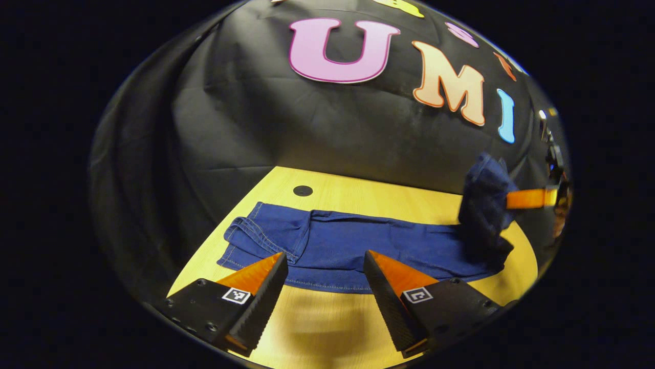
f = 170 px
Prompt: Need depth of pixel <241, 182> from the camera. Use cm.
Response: 52.4 cm

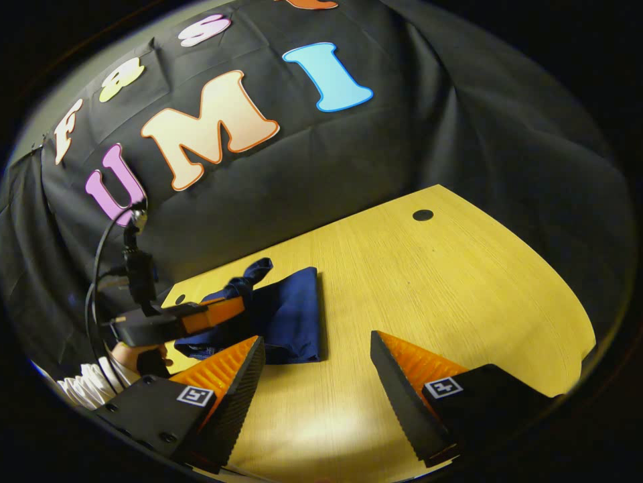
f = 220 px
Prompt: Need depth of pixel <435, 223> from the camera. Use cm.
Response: 49.6 cm

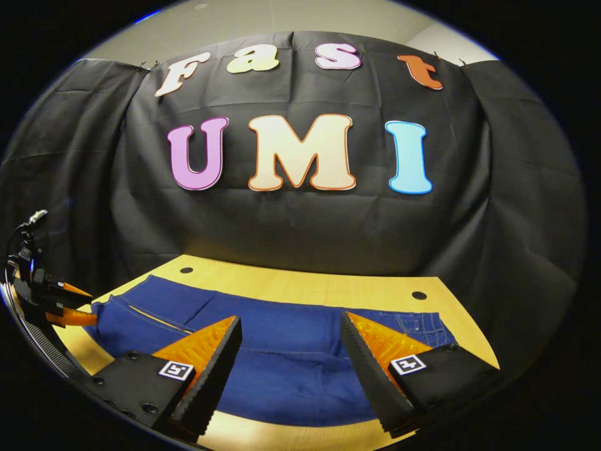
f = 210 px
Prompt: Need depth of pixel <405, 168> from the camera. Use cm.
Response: 65.3 cm

